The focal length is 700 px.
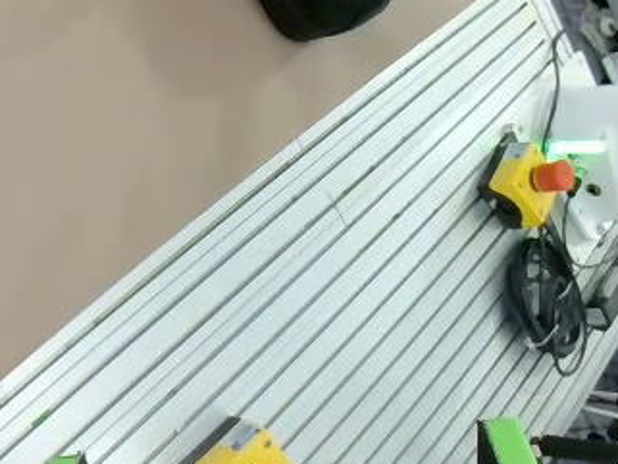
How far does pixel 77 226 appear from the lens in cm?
40.1

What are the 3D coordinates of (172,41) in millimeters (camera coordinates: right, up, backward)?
(-89, 126, -444)

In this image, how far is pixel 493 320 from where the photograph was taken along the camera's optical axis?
849mm

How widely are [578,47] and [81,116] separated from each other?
2.563m

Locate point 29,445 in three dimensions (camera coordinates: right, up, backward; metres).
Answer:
(-0.220, -0.169, -0.506)

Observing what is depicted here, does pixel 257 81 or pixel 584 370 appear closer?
pixel 257 81

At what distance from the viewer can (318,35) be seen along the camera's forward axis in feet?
1.598

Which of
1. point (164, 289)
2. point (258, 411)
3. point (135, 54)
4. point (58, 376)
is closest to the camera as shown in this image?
point (135, 54)

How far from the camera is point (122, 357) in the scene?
0.559 metres

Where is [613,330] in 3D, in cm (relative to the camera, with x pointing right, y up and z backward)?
(47.7, -15.0, -101.9)

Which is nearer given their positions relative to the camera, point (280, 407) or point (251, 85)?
point (251, 85)

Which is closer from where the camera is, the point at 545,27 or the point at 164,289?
the point at 164,289

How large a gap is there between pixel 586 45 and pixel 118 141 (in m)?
2.608

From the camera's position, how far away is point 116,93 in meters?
0.418

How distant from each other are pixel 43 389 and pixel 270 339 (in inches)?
8.63

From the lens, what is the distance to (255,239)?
2.110ft

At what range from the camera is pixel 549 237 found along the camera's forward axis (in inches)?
34.96

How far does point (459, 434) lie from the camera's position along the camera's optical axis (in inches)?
31.67

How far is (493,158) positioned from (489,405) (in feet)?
1.008

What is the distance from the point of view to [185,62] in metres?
0.450

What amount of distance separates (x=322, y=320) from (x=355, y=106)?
0.224 meters

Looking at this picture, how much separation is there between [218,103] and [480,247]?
0.473m

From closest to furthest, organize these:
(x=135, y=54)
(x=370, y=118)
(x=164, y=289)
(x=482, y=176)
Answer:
(x=135, y=54) < (x=164, y=289) < (x=370, y=118) < (x=482, y=176)
